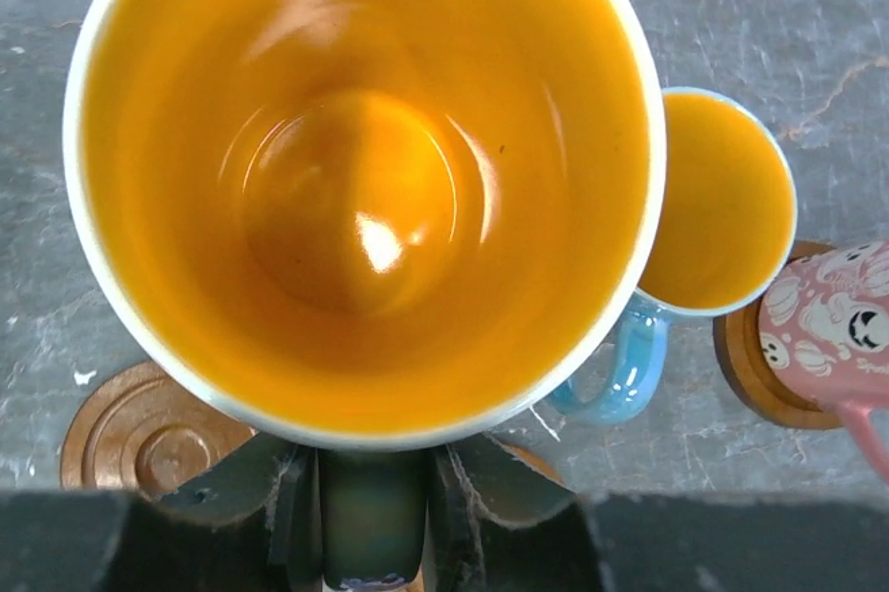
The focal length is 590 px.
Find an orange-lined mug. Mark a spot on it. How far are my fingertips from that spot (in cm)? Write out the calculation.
Where the fingertips would meet: pixel (373, 386), depth ≈ 15.0 cm
Orange-lined mug: pixel (363, 161), depth ≈ 14.4 cm
Ahead = object depth − fingertip depth = 14.4 − 15.0 = -0.6 cm
Right of the fingertips ≈ -0.2 cm
Down from the fingertips ≈ -5.6 cm
Total distance = √(ahead² + right² + down²) = √((-0.6)² + (-0.2)² + (-5.6)²) = 5.6 cm
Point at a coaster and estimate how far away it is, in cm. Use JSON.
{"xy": [148, 436], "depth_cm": 29.2}
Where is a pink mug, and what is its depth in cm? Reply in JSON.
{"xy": [858, 304], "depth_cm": 26.7}
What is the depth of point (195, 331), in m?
0.096
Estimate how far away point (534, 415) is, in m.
0.325
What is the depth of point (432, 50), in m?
0.123
